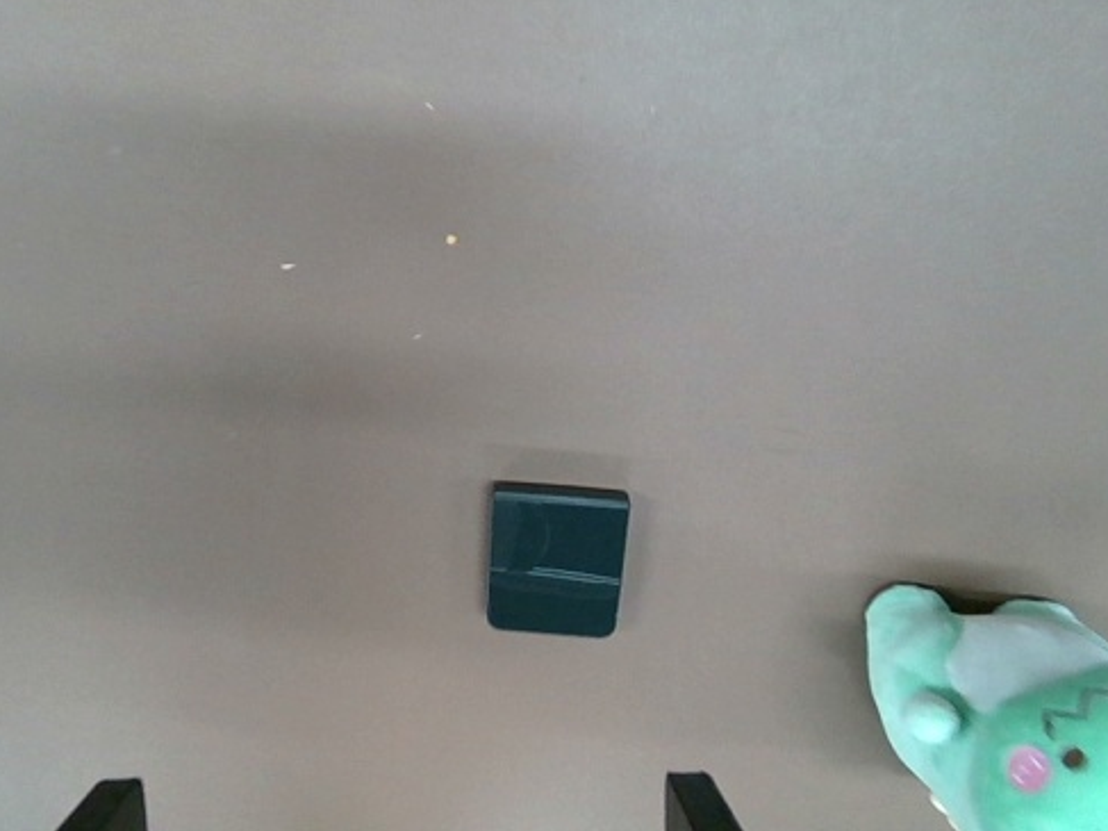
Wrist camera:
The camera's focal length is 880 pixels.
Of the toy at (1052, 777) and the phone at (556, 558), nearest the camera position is the toy.
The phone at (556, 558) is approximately 7 centimetres in width.
